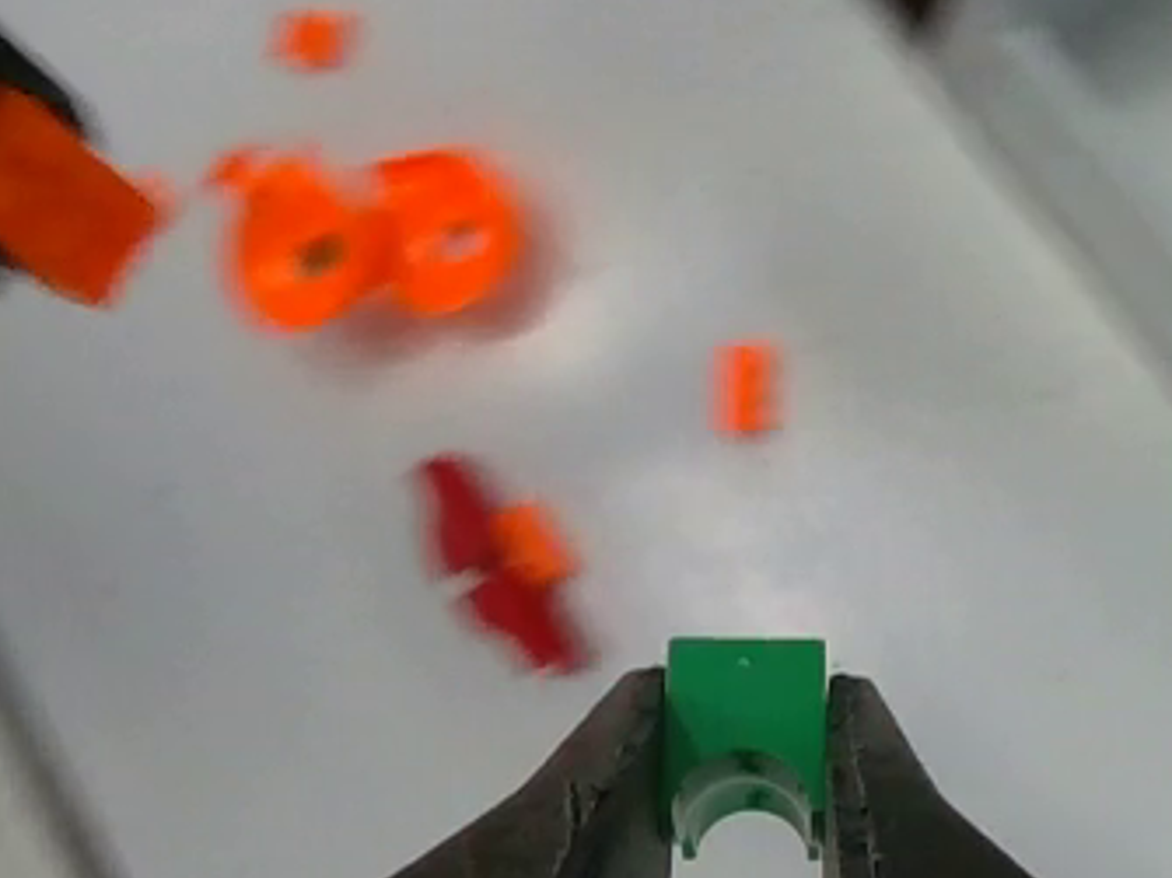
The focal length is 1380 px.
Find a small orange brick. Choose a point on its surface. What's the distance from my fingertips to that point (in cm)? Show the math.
Where the fingertips would meet: pixel (747, 706), depth ≈ 14.9 cm
Small orange brick: pixel (19, 176), depth ≈ 16.1 cm
Ahead = object depth - fingertip depth = 16.1 - 14.9 = 1.2 cm
Right of the fingertips ≈ -8.7 cm
Down from the fingertips ≈ -6.1 cm
Straight-line distance = sqrt(ahead^2 + right^2 + down^2) = sqrt(1.2^2 + (-8.7)^2 + (-6.1)^2) = 10.7 cm
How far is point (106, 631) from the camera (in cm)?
43.9
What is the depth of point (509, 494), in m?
0.394
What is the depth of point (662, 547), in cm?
37.8
